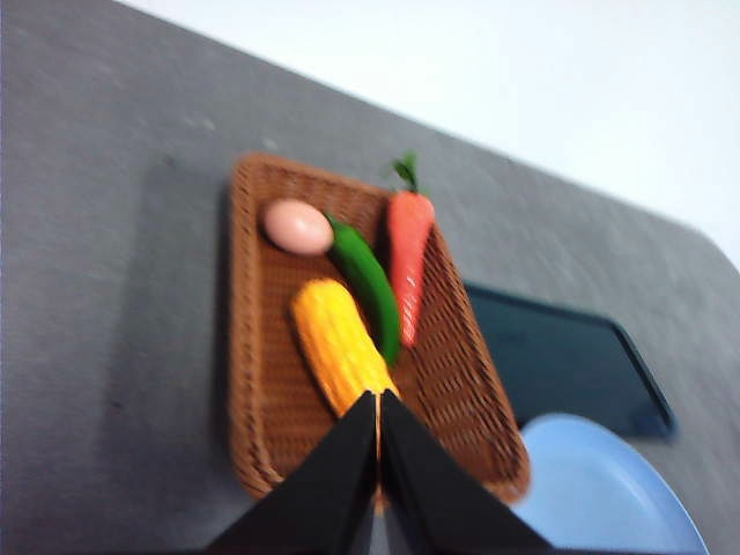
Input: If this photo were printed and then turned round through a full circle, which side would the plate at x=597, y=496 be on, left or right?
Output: right
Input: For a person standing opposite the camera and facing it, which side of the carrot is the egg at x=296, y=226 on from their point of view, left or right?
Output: right
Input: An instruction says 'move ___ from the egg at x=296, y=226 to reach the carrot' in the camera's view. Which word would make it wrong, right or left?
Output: left
